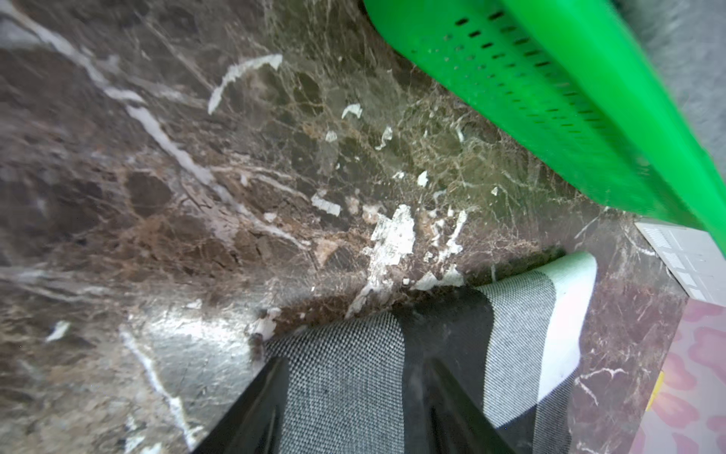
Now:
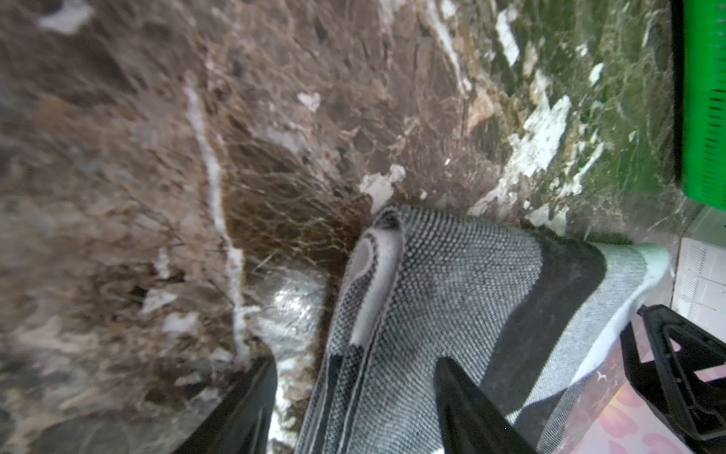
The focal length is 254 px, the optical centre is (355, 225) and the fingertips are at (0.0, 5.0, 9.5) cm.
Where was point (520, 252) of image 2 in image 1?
[377, 339]
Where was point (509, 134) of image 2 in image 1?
[360, 249]
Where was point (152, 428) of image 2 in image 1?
out of view
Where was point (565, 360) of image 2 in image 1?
[510, 384]
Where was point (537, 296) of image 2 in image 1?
[415, 359]
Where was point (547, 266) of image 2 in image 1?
[411, 338]
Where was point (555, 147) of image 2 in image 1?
[412, 236]
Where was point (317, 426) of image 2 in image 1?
out of view
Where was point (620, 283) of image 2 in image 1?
[521, 312]
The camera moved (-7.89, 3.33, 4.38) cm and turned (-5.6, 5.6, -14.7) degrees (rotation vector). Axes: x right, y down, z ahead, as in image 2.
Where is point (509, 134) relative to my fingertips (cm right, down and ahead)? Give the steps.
Same point in image 1: (360, 249)
Lens distortion: small
Without the rotation = (360, 249) rotated by (5.6, -5.6, 14.7) degrees = (332, 222)
Disparity in x = 332 - 509 = -177 px
Pixels from centre = 332 - 355 = -23 px
Depth = (focal length · move right - pixels from centre · move ahead) / disparity = (254 · (-7.89) - (-23) · 4.38) / (-177) = (-2004.06 - (-100.74)) / (-177) = -1903.32 / (-177) = 10.8 cm
Right of the camera ≈ 6.6 cm
Down from the camera ≈ -3.6 cm
Offset = (right, down, depth) - fingertips = (6.6, -3.6, 10.8) - (0.0, 5.0, 9.5) = (6.6, -8.6, 1.3) cm
Between the fingers? no
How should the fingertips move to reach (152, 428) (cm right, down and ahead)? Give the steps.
Same point in image 1: out of view, so can't triangulate
Depth ≈ 7.8 cm
Right of the camera ≈ -6.3 cm
Down from the camera ≈ 5.8 cm
Offset = (right, down, depth) - fingertips = (-6.3, 5.8, 7.8) - (0.0, 5.0, 9.5) = (-6.3, 0.8, -1.7) cm
Between the fingers? no
